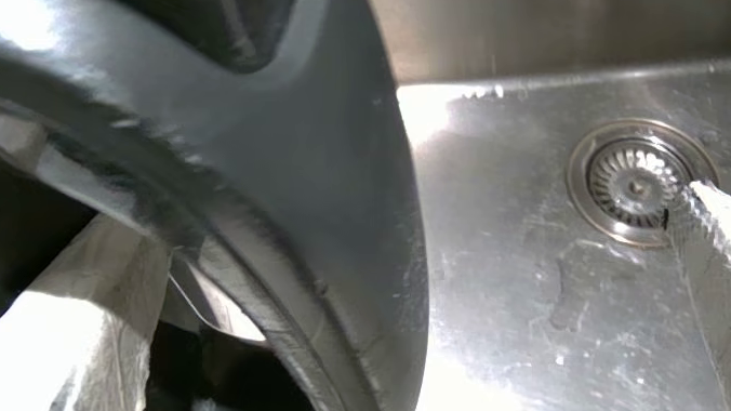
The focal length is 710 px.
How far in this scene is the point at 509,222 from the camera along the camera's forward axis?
0.533 meters

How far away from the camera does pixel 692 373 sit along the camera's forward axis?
475 mm

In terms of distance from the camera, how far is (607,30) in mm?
557

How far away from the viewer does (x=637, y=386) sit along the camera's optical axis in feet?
1.548

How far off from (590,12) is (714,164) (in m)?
0.154

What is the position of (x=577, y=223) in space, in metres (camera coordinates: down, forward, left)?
(0.014, 0.532, -0.161)

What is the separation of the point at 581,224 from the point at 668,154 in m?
0.098

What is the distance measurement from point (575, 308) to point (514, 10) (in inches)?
8.79

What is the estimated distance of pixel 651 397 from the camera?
46.8cm

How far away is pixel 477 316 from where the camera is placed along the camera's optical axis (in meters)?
0.499

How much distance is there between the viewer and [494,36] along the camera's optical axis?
54.6cm

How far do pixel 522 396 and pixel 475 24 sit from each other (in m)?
0.273

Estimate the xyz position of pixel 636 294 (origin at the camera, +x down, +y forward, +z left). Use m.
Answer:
(0.065, 0.504, -0.195)

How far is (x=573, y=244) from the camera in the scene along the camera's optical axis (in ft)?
1.718

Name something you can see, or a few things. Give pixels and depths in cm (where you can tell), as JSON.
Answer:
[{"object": "electric kettle", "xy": [120, 65]}, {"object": "sink drain", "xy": [634, 183], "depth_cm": 54.7}]
